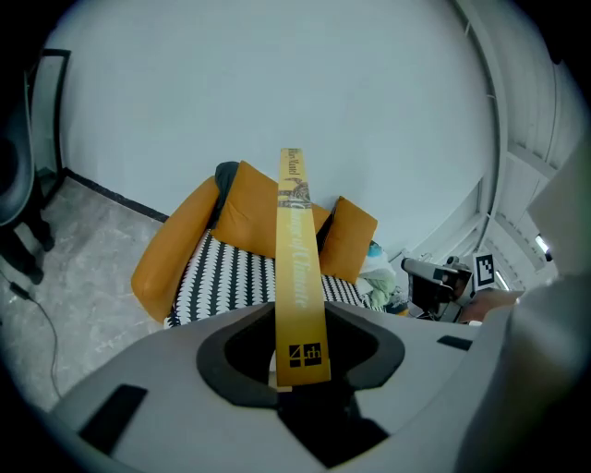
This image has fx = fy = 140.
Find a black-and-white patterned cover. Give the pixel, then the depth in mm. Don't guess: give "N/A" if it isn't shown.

(242, 280), 511 millimetres

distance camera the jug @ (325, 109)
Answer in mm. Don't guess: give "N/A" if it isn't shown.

N/A

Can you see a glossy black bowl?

no

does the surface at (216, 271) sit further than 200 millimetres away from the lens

yes

